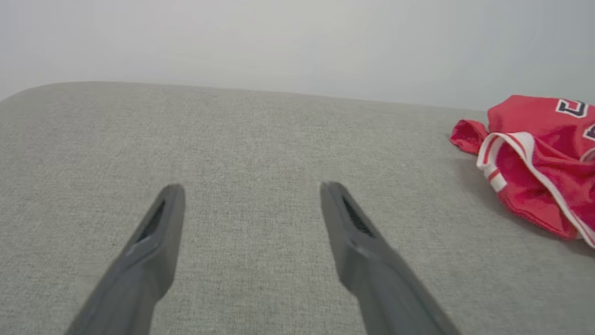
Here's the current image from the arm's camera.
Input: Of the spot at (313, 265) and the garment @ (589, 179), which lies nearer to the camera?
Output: the spot at (313, 265)
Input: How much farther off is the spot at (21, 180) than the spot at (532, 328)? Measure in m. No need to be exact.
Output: 0.03 m
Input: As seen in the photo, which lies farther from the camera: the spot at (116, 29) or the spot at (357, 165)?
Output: the spot at (116, 29)
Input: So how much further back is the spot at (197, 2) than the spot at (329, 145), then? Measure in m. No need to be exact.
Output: 0.16 m
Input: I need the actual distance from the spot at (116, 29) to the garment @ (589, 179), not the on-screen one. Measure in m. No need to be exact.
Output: 0.61 m
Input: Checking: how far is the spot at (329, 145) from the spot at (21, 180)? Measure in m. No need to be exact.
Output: 0.27 m
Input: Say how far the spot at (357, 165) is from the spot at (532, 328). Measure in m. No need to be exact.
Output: 0.16 m
